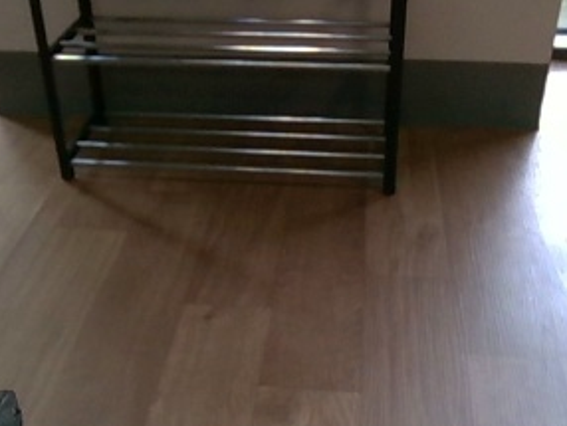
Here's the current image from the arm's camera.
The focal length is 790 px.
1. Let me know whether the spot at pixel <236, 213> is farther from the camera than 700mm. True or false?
True
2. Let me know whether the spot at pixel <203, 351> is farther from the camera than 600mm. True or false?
True
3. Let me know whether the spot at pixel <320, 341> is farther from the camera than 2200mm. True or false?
False
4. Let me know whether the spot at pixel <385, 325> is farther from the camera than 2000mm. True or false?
False
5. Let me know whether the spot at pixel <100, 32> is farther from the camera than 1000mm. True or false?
True
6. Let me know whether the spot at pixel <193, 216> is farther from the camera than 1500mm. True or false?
False
